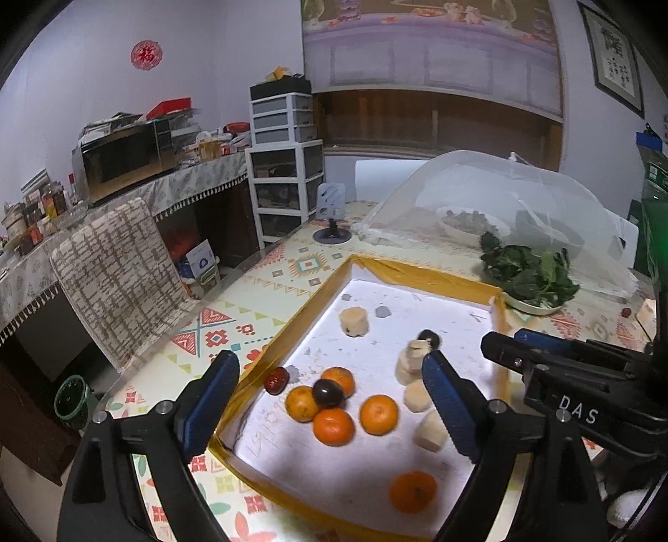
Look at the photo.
front-most of the oranges near (334,425), the spot at pixel (322,159): oranges near (334,425)
front-most of the spot at pixel (430,315), the spot at pixel (279,101): spot at pixel (430,315)
front-most of the spot at pixel (393,73), the spot at pixel (335,156): spot at pixel (393,73)
front-most of the spot at pixel (501,252), the spot at pixel (343,187): spot at pixel (501,252)
measured distance the spot at pixel (322,159) to the oranges near (334,425) (millimetres): 1570
